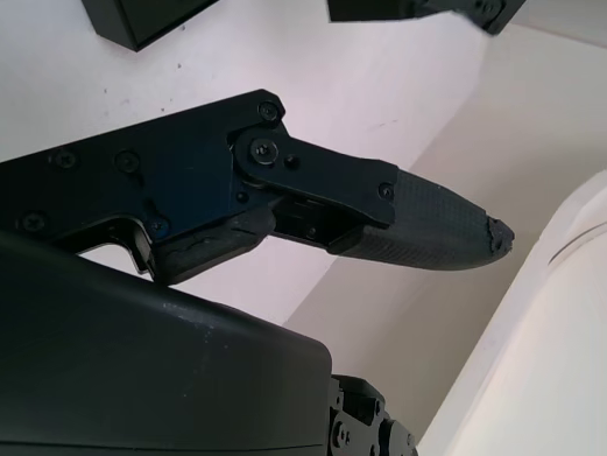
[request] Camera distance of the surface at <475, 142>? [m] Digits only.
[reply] 1.157
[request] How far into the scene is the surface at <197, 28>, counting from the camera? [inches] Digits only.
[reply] 12.0
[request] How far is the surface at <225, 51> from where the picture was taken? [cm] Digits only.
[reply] 33.5
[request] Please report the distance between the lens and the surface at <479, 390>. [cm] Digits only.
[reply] 60.9
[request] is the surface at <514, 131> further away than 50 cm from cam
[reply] Yes.
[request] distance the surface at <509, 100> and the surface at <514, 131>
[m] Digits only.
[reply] 0.116
